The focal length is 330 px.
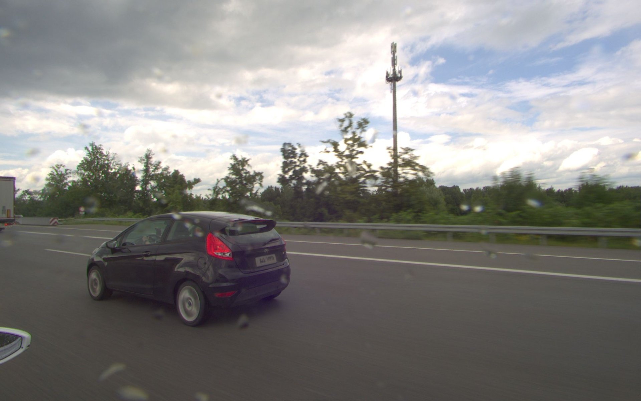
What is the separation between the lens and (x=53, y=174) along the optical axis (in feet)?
226

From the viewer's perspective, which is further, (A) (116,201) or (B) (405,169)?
(A) (116,201)

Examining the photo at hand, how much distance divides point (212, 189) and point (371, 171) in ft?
77.9

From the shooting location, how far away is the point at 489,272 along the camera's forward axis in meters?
7.96

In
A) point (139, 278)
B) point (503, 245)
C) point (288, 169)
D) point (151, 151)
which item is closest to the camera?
point (139, 278)

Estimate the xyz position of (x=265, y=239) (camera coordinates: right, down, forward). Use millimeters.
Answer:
(-634, 367, 3777)

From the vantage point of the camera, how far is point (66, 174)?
7038 cm

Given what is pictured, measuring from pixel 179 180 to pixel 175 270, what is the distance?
5055cm

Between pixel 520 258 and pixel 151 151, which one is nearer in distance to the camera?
pixel 520 258

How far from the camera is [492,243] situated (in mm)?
15800

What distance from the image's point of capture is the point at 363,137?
1164 inches

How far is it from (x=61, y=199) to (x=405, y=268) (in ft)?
238

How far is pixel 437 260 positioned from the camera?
969 centimetres

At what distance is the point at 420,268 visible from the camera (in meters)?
8.46

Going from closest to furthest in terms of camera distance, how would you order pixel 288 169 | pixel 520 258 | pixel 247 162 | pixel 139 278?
1. pixel 139 278
2. pixel 520 258
3. pixel 288 169
4. pixel 247 162

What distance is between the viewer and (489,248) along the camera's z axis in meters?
13.3

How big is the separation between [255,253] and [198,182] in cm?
5000

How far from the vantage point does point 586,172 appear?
61.5 ft

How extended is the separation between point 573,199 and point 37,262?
24.7m

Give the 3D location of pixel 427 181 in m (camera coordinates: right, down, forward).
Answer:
(9.27, -2.10, 28.63)

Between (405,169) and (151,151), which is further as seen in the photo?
(151,151)

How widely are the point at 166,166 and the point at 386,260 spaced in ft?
188

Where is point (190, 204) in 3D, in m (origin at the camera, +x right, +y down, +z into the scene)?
(-24.44, -0.45, 61.59)
